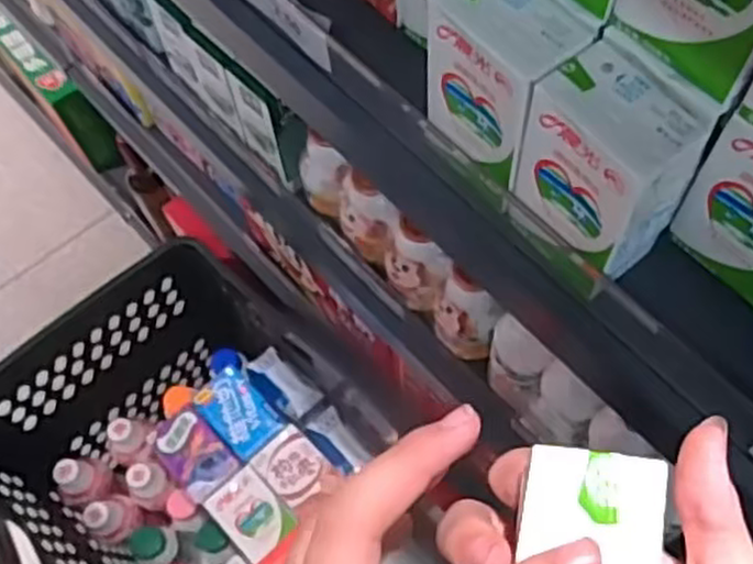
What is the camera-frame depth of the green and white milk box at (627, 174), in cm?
37.1
